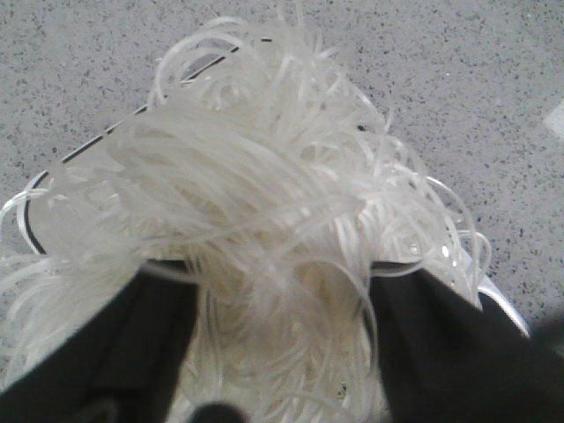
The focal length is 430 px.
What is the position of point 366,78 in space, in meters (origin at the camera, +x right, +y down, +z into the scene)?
(0.047, -0.064, 0.246)

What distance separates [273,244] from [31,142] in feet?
0.552

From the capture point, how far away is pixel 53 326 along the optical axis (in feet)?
0.544

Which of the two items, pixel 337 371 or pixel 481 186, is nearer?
pixel 337 371

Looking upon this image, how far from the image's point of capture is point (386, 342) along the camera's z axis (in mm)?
95

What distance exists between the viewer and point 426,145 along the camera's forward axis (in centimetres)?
24.0

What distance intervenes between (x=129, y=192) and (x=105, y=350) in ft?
0.191

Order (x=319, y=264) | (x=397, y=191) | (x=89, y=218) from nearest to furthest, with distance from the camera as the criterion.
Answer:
1. (x=319, y=264)
2. (x=397, y=191)
3. (x=89, y=218)

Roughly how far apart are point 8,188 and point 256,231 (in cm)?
16.2

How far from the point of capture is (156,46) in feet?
0.775

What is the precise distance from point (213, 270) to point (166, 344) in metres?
0.026

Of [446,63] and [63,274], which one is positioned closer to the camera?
[63,274]

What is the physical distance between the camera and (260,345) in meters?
0.109

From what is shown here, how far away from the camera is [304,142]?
4.98 inches

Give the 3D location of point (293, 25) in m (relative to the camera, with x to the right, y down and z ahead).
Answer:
(0.006, -0.096, 0.249)

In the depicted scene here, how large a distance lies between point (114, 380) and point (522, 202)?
231 millimetres

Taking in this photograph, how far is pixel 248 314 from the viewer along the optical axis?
107 mm

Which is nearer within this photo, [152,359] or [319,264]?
[152,359]

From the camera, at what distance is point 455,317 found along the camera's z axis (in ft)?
0.269

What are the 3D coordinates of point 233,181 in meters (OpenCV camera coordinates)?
(-0.013, -0.003, 0.116)

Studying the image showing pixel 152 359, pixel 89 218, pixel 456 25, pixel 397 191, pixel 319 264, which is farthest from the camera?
pixel 456 25

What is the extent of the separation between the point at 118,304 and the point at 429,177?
0.608ft

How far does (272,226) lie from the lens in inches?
4.35
